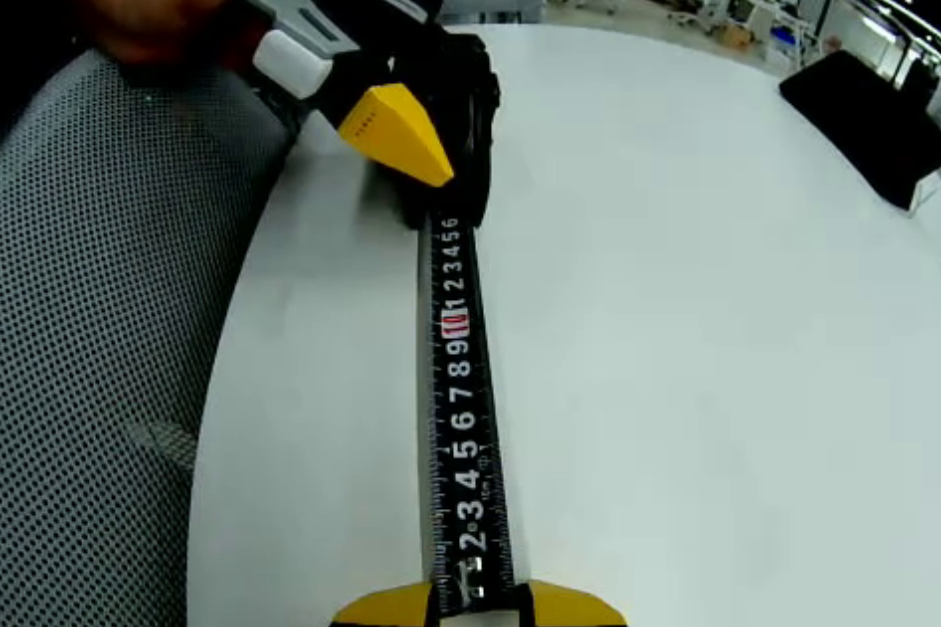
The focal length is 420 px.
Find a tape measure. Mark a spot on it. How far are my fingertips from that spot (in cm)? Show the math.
Where the fingertips would meet: at (492, 564), depth ≈ 12.5 cm
Tape measure: at (472, 576), depth ≈ 10.8 cm
Ahead = object depth - fingertip depth = 10.8 - 12.5 = -1.7 cm
Right of the fingertips ≈ -0.6 cm
Down from the fingertips ≈ -0.5 cm
Total distance = sqrt(ahead^2 + right^2 + down^2) = sqrt((-1.7)^2 + (-0.6)^2 + (-0.5)^2) = 1.9 cm
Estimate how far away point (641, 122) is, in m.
0.26
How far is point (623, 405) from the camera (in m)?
0.16
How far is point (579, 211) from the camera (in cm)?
20.6
